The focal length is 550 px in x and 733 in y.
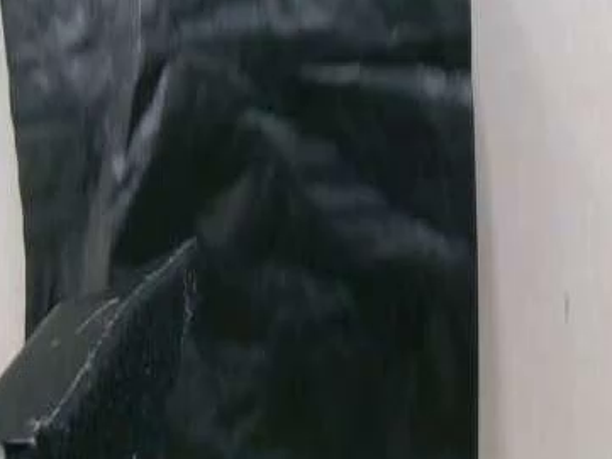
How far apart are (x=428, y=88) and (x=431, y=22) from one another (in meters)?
0.024

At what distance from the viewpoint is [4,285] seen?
1.513ft

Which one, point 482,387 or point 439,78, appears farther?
point 482,387

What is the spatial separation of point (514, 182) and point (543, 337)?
0.075 metres

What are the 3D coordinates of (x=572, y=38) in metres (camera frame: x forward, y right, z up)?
(0.307, 0.157, 0.085)

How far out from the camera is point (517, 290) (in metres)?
0.326

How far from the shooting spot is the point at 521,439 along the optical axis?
0.330 metres

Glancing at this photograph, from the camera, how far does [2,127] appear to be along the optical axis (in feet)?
1.481

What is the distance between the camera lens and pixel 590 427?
316 mm

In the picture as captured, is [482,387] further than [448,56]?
Yes

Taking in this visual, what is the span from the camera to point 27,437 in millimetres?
73

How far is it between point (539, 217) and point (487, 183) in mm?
35

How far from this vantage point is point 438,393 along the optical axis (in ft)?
0.877

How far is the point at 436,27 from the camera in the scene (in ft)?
0.859

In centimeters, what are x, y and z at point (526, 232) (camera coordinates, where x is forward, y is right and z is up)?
(32.2, 13.5, -0.1)

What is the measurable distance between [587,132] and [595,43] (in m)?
0.039

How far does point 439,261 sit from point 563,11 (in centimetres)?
14.4

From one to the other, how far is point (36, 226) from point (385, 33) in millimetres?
275

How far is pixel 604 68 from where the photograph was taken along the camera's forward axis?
0.302 metres

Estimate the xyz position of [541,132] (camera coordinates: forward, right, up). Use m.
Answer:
(0.316, 0.142, 0.044)
